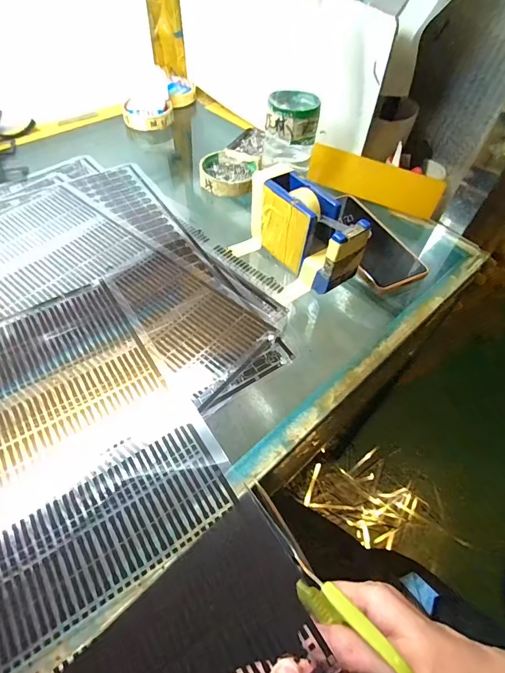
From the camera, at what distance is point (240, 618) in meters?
0.32

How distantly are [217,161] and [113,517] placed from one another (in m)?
0.49

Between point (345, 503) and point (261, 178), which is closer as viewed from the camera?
point (261, 178)

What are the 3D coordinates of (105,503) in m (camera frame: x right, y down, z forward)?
(-0.108, 0.122, 0.268)

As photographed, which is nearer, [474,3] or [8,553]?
[8,553]

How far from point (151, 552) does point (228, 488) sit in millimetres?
66

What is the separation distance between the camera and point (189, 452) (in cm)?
28.9

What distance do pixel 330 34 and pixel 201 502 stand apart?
0.56 metres

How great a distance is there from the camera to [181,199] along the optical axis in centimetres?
89.2

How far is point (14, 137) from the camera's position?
1.884 feet

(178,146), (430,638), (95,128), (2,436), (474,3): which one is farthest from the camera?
(178,146)

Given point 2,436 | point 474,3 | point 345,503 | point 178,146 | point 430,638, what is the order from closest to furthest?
1. point 430,638
2. point 2,436
3. point 474,3
4. point 178,146
5. point 345,503

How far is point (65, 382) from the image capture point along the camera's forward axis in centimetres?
32.3

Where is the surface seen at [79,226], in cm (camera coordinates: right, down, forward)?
(-21.4, -13.7, 45.4)

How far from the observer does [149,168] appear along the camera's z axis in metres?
0.74

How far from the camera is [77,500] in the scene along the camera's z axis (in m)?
0.27

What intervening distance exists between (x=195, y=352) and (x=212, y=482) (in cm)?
12.3

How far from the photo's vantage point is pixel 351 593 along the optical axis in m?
0.26

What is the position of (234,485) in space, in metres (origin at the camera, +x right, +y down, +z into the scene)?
(-0.014, 0.116, 0.285)

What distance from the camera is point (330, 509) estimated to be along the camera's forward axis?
102.2cm

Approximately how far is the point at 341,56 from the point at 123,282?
0.40 metres

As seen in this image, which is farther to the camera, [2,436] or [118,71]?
[118,71]

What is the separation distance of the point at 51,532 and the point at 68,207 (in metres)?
0.39
